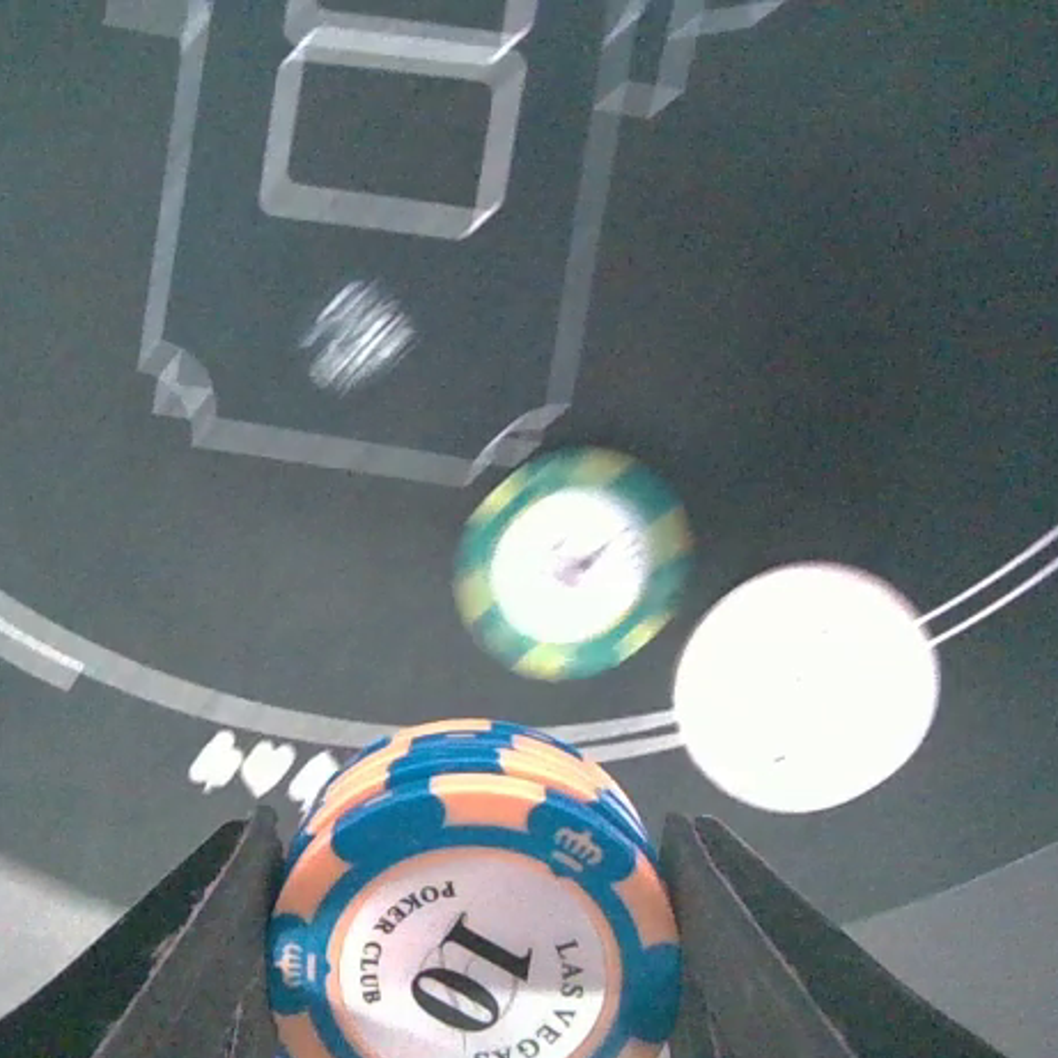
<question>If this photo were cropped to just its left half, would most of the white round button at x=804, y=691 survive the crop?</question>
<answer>No.</answer>
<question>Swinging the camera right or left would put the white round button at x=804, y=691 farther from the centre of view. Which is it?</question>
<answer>Left.</answer>
